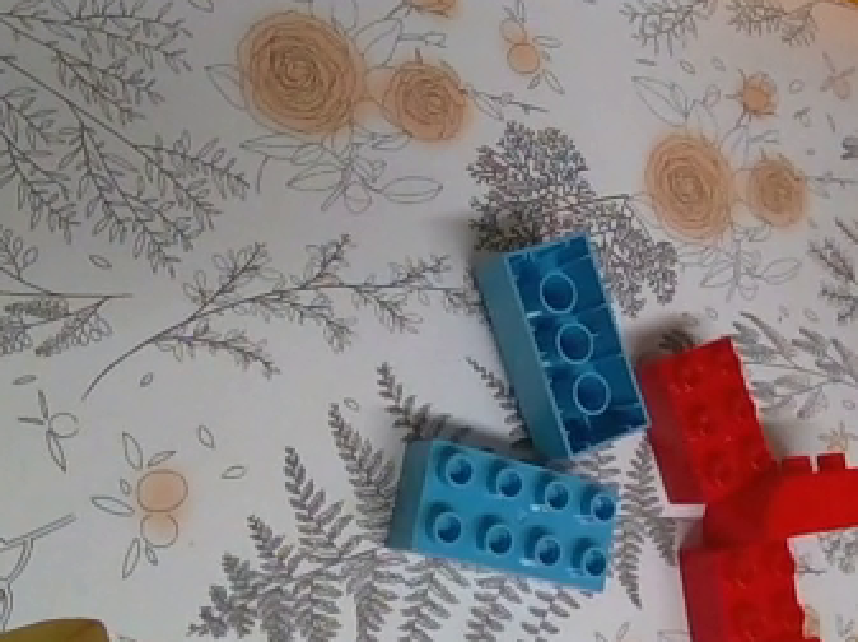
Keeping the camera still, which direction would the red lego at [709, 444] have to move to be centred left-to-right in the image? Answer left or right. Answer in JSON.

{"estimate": "left"}

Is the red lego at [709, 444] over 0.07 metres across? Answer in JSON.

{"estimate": false}

